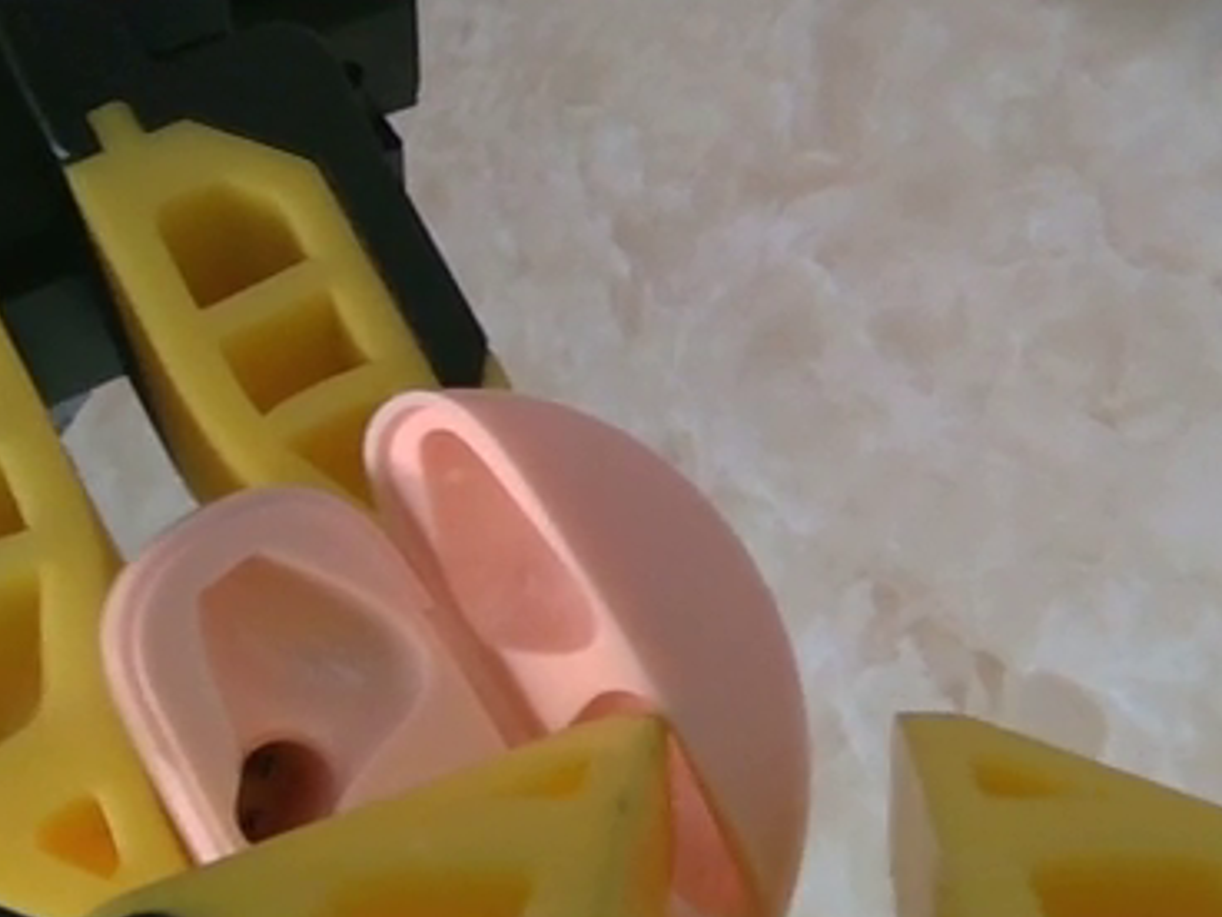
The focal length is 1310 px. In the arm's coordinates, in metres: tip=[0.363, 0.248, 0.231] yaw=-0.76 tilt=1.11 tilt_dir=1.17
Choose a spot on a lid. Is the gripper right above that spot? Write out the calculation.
Lid: at (596, 603)
Spot straight below the gripper: (786, 776)
Error right in the picture ≈ -0.008 m
Error up in the picture ≈ 0.011 m
Picture right, in the arm's axes = (cos(yaw), sin(yaw)) = (cos(-0.76), sin(-0.76)) = (0.725, -0.689)
Picture up, in the arm's axes = (-sin(yaw), cos(yaw)) = (0.689, 0.725)
Move = error right * picture right + error up * picture up = -0.008 * (0.725, -0.689) + 0.011 * (0.689, 0.725) = (0.002, 0.013) m
Goal = tip + move = (0.363, 0.248) + (0.002, 0.013) = (0.365, 0.261) m
Distance to move = sqrt(0.002^2 + 0.013^2) = 0.013 m
Lined up (within 0.02 m)? 0.013 < 0.02, so yes
